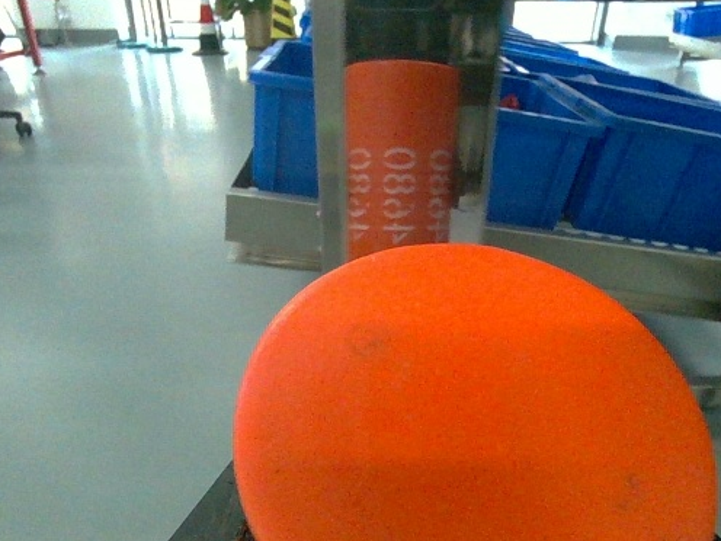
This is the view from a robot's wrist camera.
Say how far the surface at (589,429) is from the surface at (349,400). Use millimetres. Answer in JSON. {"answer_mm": 26}
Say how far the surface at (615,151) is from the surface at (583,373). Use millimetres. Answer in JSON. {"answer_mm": 849}
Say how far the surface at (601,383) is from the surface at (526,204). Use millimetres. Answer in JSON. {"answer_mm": 830}
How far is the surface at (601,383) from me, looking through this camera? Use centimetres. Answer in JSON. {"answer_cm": 6.2}
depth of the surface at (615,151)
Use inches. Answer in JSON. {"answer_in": 32.4}
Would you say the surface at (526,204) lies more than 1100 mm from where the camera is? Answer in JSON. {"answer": false}
